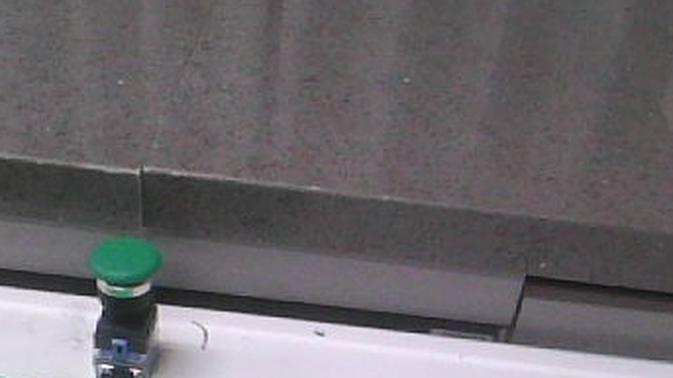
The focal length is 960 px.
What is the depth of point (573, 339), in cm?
59.1
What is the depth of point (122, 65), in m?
0.64
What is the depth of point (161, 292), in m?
0.60
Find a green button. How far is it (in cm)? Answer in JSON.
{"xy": [126, 263], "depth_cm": 49.9}
